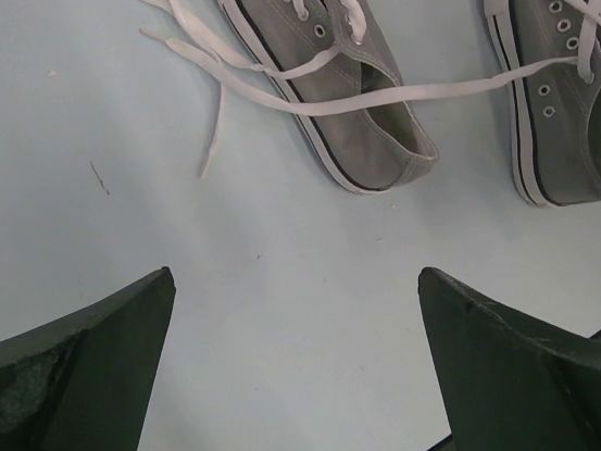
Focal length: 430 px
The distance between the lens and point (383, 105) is eleven inches.
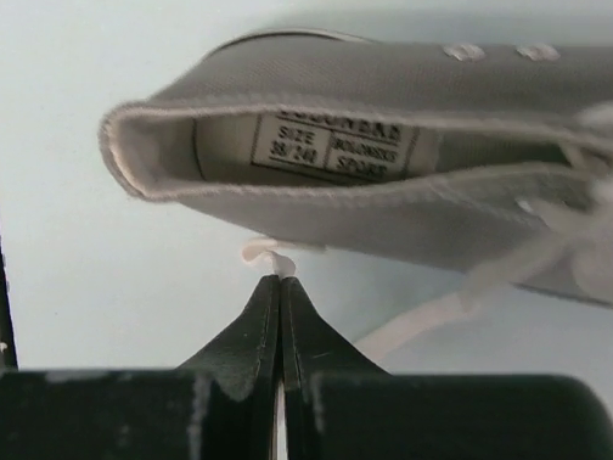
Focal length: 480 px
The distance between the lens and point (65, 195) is seven inches.
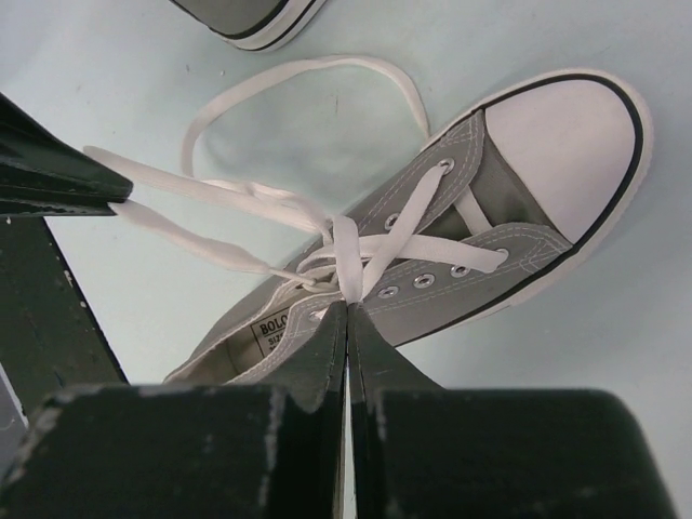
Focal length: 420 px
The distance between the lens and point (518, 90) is seven inches.
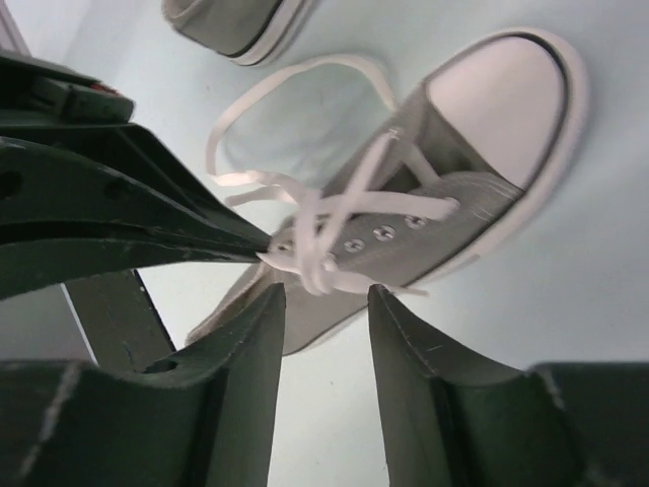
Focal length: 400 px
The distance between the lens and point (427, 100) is eight inches.
